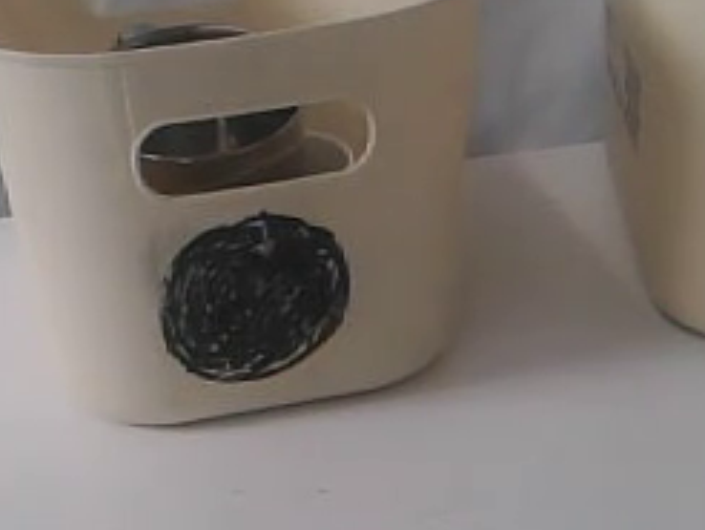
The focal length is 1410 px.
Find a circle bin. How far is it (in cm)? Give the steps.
Position in the image: (202, 293)
Opposite edges: (5, 179), (468, 117)
Size in pixels = sqrt((468 - 5)^2 + (179 - 117)^2) = 467 px
Actual size: about 15.9 cm
Depth = focal length * actual size / size in pixels = 1410 * 15.9 / 467 = 48.0 cm
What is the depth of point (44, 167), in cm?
46.0
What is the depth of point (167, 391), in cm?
51.1
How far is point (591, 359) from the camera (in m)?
0.541
